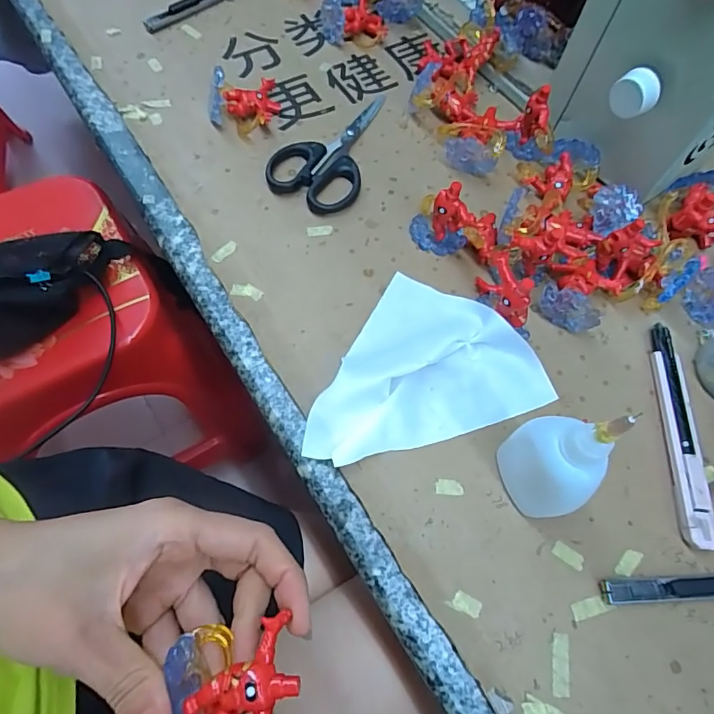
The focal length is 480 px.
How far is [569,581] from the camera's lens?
0.24 metres

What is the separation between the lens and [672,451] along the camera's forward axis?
27.3 cm

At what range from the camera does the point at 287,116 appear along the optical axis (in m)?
0.37

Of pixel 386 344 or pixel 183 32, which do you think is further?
pixel 183 32

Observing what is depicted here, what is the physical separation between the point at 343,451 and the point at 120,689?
132 mm

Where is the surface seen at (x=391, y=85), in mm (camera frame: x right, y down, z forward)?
(28, -223, 397)

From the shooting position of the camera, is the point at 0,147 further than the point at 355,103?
Yes

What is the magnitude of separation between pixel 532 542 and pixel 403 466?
76 mm

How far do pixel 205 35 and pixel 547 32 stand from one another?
0.28 m

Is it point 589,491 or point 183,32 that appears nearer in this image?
point 589,491

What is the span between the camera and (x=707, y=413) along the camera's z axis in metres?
0.29

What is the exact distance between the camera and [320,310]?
302 millimetres

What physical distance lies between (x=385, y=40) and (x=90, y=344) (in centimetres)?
44.2

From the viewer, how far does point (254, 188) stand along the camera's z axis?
34.0 cm

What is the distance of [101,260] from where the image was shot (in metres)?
0.59

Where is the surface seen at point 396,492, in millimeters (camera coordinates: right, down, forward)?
(21, 72, 258)

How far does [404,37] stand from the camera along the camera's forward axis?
1.392 ft

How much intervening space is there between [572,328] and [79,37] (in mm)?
457

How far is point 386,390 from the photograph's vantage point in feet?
0.87

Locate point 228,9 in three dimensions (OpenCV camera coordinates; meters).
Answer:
(-0.114, -0.309, 0.429)

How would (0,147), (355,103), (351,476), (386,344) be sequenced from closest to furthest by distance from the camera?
(351,476) → (386,344) → (355,103) → (0,147)

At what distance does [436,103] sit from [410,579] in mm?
332

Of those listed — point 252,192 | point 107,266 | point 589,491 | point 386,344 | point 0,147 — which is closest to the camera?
point 589,491
